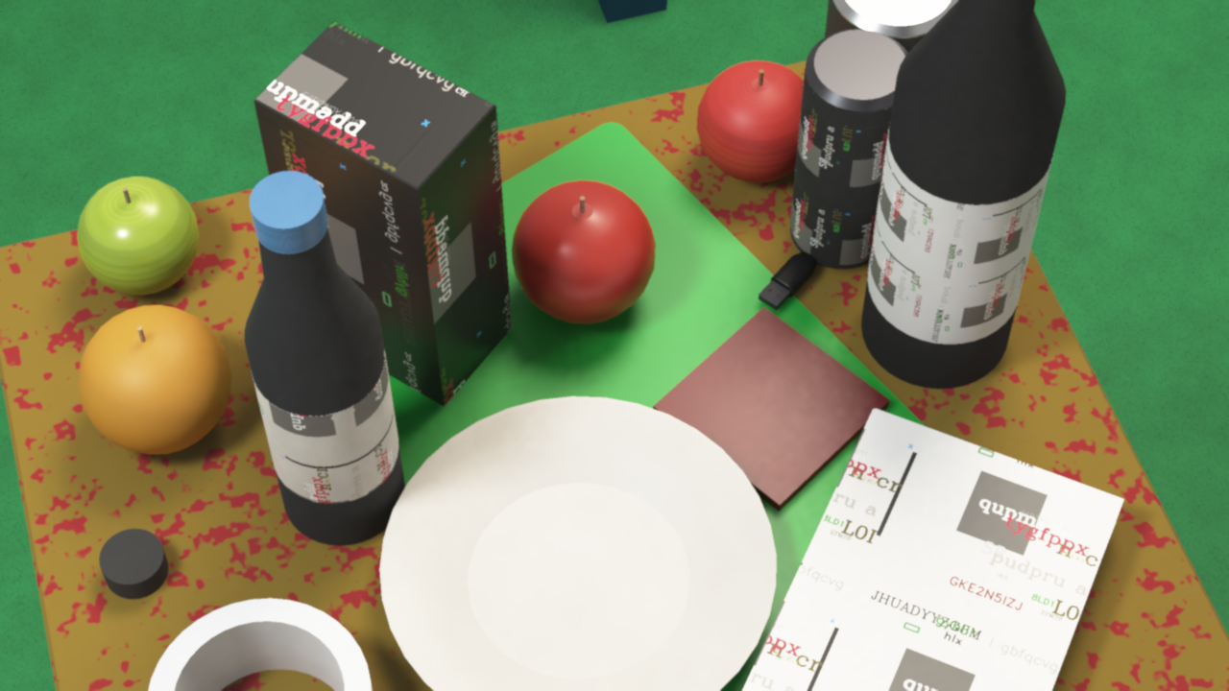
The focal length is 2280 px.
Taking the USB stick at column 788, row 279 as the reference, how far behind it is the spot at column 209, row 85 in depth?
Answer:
1.319 m
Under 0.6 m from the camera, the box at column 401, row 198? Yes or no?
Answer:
No
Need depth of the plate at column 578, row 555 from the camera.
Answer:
1.093 m
